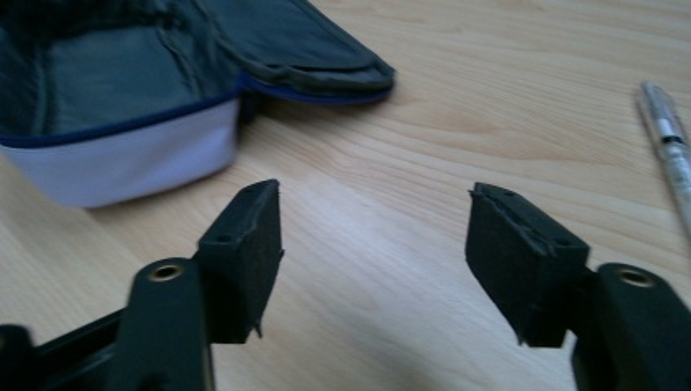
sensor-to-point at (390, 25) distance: 0.291 m.
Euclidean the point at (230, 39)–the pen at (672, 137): 0.254 m.
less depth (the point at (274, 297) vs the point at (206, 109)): The point at (274, 297).
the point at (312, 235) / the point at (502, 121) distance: 0.133 m.
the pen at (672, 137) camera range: 0.181 m.
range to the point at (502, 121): 0.210 m.
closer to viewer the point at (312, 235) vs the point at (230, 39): The point at (312, 235).
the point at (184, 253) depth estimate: 0.167 m.
